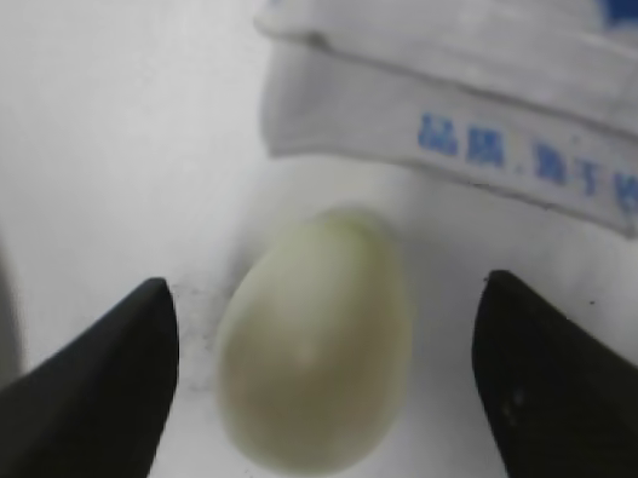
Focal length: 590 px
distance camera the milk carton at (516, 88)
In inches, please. 5.4
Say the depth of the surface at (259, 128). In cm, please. 14.2
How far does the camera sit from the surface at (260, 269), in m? 0.147
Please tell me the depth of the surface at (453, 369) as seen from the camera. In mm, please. 158
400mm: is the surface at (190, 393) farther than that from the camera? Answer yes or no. no
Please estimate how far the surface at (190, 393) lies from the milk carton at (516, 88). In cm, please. 11.4
